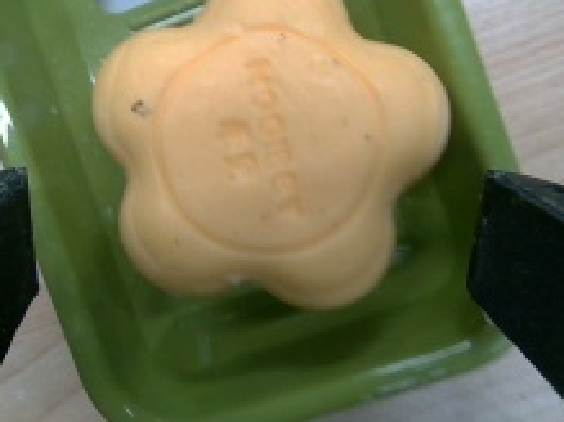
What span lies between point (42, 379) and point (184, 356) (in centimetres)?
4.5

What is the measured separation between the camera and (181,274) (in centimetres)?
9.9

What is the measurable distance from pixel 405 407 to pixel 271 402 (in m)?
0.053

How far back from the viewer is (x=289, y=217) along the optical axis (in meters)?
0.097

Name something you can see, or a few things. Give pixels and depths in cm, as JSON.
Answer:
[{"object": "orange flower-shaped soap", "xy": [269, 135], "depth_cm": 9.5}, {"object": "green soap dish", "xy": [37, 47], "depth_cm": 12.5}]

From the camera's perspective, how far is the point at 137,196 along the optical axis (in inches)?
3.84

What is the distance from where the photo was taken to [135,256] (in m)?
0.101

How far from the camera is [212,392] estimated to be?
11.8cm

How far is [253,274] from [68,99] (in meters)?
0.068

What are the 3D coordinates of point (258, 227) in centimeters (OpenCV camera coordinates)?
(-0.4, 0.3, 9.7)

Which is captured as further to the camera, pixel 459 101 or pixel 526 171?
pixel 526 171

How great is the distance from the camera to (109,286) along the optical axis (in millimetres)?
124

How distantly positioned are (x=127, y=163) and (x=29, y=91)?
0.124ft

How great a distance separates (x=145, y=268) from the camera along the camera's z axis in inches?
3.96

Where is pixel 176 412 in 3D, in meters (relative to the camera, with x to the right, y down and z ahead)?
(-0.022, 0.041, 0.113)

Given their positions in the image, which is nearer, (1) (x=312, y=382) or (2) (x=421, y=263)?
(1) (x=312, y=382)

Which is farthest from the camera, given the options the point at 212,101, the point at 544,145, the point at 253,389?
the point at 544,145

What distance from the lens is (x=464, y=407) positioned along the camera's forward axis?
0.151 m
